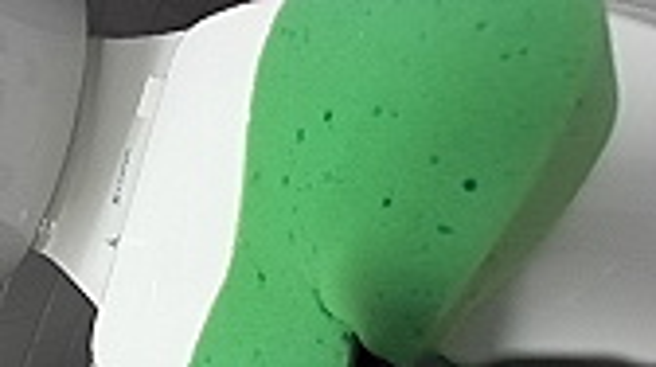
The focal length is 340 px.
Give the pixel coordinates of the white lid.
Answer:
(185, 197)

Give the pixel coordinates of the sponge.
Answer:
(419,177)

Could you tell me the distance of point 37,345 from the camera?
0.606 m
